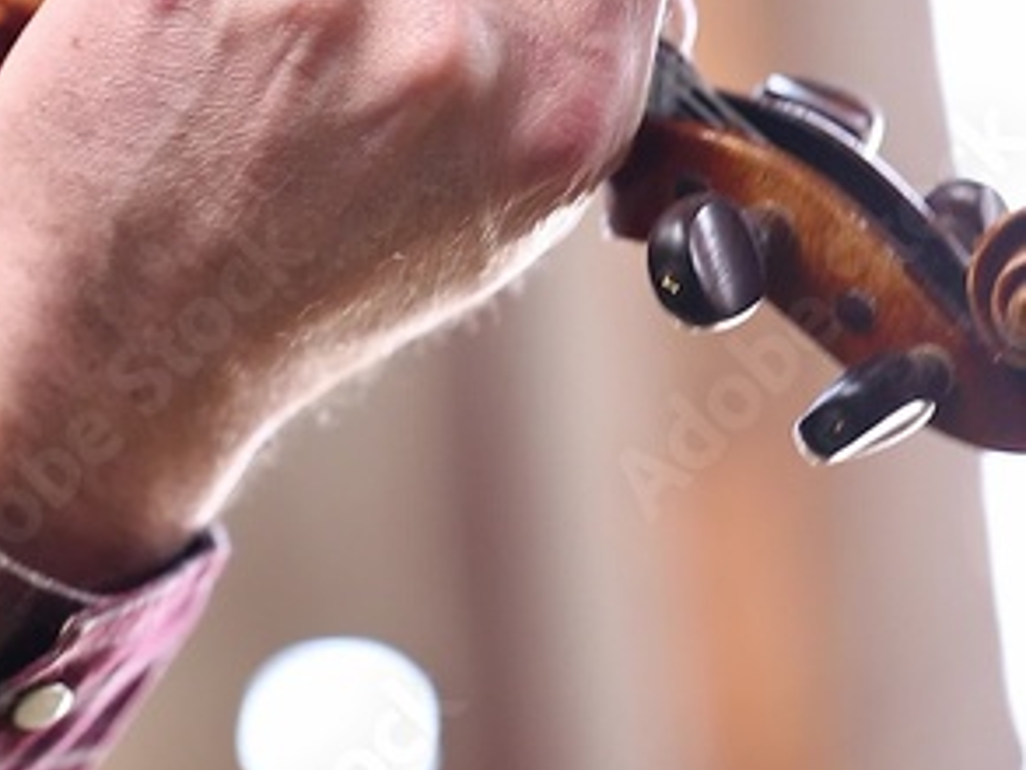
[INFO] 3D distance between the point at (523, 351) and the tuning peg at (877, 404) (meters): 0.192
[INFO] 3D distance between the point at (681, 400) and the point at (989, 92) (meters): 0.081
[INFO] farther object (the tuning peg at (877, 404) | the point at (989, 92)): point at (989, 92)
[INFO] the point at (523, 351) camera depth (meters): 0.616
[INFO] sensor-to-point at (681, 400) distance (meters): 0.588
